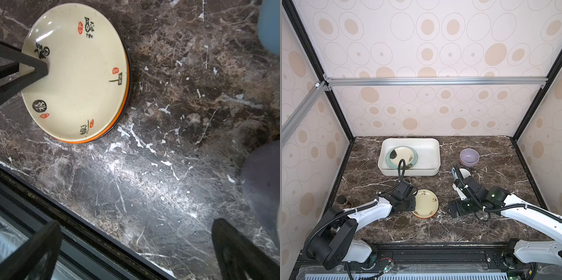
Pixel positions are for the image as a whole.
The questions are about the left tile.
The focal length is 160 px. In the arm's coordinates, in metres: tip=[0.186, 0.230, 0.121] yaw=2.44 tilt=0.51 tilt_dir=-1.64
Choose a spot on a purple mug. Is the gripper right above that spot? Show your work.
Purple mug: at (277, 181)
Where the gripper would land: (162, 175)
Error right in the image ≈ 0.085 m
Error up in the image ≈ 0.023 m, after correcting for the viewing angle (in raw pixels, the point is below the landing spot)
Image right, in the arm's axes = (cos(yaw), sin(yaw)) = (cos(2.44), sin(2.44)) = (-0.764, 0.645)
Image up, in the arm's axes = (-sin(yaw), cos(yaw)) = (-0.645, -0.764)
Move = error right · image right + error up · image up = 0.085 · (-0.764, 0.645) + 0.023 · (-0.645, -0.764) = (-0.080, 0.037) m
New position = tip + move = (0.186, 0.230) + (-0.080, 0.037) = (0.106, 0.267) m
Length of the move = √((-0.080)² + 0.037²) = 0.088 m
Lined up (within 0.02 m)? 0.088 ≥ 0.02, so no
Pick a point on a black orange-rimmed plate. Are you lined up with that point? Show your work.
Black orange-rimmed plate: at (115, 117)
Where the gripper would land: (162, 175)
Error right in the image ≈ -0.054 m
Error up in the image ≈ 0.068 m
Image right, in the arm's axes = (cos(yaw), sin(yaw)) = (cos(2.44), sin(2.44)) = (-0.764, 0.645)
Image up, in the arm's axes = (-sin(yaw), cos(yaw)) = (-0.645, -0.764)
Move = error right · image right + error up · image up = -0.054 · (-0.764, 0.645) + 0.068 · (-0.645, -0.764) = (-0.003, -0.087) m
New position = tip + move = (0.186, 0.230) + (-0.003, -0.087) = (0.183, 0.143) m
Length of the move = √((-0.003)² + (-0.087)²) = 0.087 m
Lined up (within 0.02 m)? 0.087 ≥ 0.02, so no
